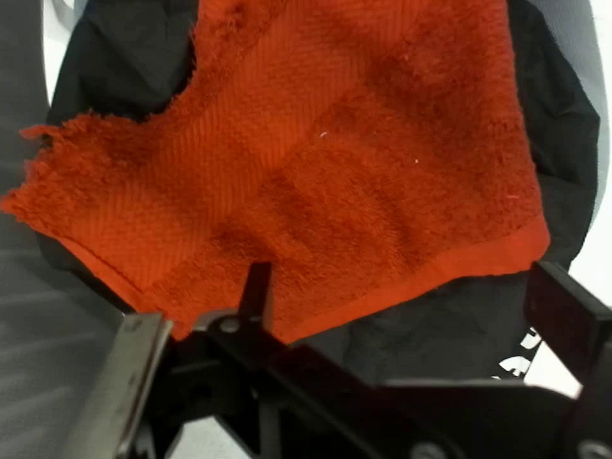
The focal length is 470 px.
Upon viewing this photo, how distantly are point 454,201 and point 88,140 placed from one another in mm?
190

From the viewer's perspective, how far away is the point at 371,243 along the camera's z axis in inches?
10.84

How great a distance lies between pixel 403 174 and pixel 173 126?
133 mm

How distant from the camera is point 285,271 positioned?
272 millimetres

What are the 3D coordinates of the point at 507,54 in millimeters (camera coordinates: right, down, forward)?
(90, -79, 207)

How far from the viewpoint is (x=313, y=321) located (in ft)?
0.945

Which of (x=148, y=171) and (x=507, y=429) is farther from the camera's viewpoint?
(x=148, y=171)

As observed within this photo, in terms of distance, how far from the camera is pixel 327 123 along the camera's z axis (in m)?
0.265

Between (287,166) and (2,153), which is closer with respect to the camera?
(287,166)

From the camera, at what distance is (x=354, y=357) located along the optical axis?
33.5 centimetres

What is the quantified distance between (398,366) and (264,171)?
16.3 centimetres

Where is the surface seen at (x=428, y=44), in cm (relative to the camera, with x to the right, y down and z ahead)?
(5.9, -8.9, 22.4)

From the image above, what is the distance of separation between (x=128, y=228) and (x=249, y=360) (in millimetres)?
171

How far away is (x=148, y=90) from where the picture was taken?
26.9 cm

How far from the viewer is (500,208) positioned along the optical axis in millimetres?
221

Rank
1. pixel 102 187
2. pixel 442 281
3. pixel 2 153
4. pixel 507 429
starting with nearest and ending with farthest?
pixel 507 429 → pixel 102 187 → pixel 442 281 → pixel 2 153

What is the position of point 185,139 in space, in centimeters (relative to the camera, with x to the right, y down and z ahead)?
(-6.7, -5.1, 26.4)

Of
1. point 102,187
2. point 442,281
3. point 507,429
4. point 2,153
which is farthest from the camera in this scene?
point 2,153

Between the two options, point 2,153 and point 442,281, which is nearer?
point 442,281

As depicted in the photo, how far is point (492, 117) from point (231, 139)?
0.464ft

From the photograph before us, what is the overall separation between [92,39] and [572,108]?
0.999 feet

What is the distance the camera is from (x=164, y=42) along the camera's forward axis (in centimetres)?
26.5

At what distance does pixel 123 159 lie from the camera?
0.812ft
